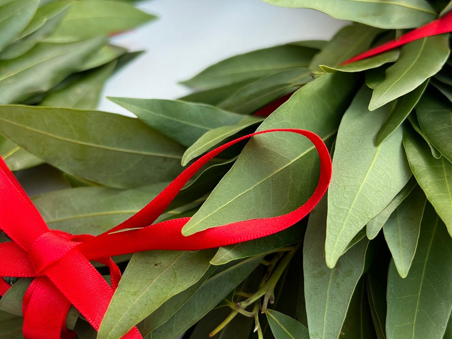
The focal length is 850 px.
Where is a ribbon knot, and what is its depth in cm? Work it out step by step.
Pixel: (49, 250)
Edges: (32, 263), (69, 234)
Apparent span = √((69 - 32)² + (263 - 234)²) = 47 px
Actual span ≈ 1.5 cm
Depth = focal length · actual span / apparent span = 850 · 1.5 / 47 = 27.1 cm
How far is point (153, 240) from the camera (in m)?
0.256
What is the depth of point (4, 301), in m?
0.265
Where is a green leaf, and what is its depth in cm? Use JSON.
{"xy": [421, 317], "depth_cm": 25.3}
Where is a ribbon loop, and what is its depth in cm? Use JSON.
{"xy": [46, 315], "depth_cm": 26.1}
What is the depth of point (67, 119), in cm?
28.6
